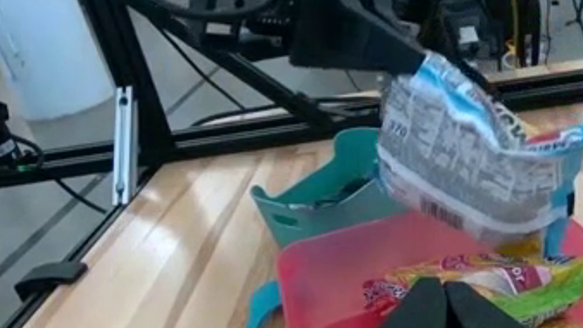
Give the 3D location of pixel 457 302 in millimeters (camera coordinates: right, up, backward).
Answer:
(27, -23, -87)

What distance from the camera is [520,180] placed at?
0.898ft

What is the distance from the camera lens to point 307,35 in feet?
1.11

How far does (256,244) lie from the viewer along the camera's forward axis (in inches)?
20.95

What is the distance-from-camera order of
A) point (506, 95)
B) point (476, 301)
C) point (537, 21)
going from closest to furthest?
point (476, 301)
point (506, 95)
point (537, 21)

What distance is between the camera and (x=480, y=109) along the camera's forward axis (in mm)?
287

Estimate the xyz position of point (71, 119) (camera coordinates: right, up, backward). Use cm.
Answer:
(-151.3, 29.5, -431.6)

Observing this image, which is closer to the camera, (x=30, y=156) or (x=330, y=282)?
(x=330, y=282)

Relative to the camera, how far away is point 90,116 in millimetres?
4328

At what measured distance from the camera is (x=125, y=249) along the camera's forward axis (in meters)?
0.59

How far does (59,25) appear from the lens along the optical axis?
4.09 meters

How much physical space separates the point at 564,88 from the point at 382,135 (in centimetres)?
45.3

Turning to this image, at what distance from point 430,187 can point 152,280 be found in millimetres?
304

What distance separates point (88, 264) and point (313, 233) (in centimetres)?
24.8

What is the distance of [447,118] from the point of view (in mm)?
292

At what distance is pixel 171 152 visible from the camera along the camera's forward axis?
78.7cm

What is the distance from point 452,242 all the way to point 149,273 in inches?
11.09

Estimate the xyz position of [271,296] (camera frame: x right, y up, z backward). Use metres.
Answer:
(-0.014, -0.100, -0.428)

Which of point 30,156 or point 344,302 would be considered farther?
point 30,156

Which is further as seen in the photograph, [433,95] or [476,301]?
[433,95]

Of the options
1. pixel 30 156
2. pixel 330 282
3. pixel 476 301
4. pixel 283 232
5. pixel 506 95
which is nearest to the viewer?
pixel 476 301

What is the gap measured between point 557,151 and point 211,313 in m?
0.29

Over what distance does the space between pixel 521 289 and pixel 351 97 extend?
1.948ft
